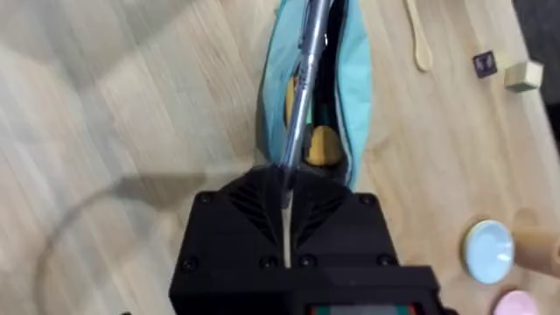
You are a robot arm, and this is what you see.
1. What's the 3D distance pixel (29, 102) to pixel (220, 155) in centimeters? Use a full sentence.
The distance from pixel (29, 102) to pixel (220, 155) is 16.8 cm.
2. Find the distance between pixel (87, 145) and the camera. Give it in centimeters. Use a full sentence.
From the look of it, pixel (87, 145) is 28.6 cm from the camera.
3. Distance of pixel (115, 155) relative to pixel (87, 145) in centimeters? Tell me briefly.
Straight-line distance, pixel (87, 145) to pixel (115, 155): 2.5 cm.
